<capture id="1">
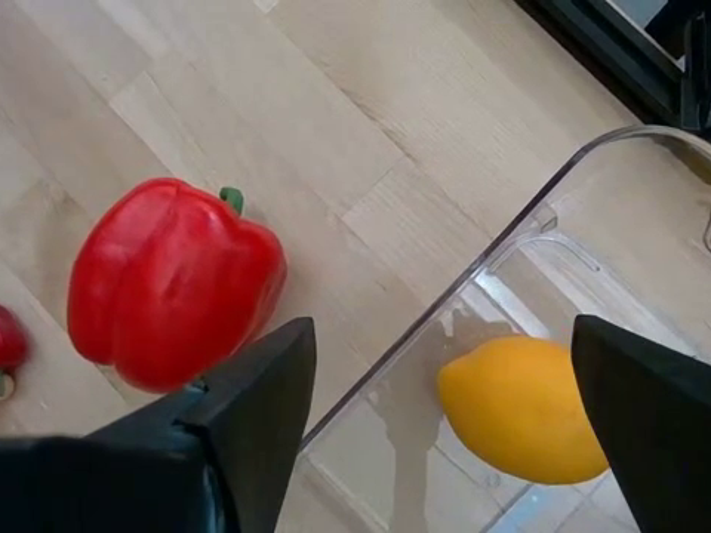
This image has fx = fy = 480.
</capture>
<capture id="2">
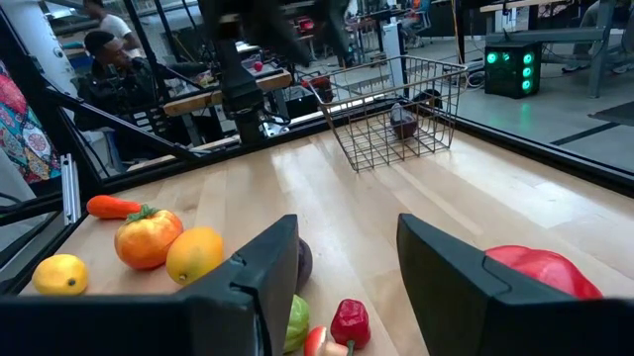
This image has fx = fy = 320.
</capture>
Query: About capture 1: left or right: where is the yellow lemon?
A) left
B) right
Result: B)
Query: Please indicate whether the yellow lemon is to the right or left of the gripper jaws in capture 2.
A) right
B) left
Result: B)
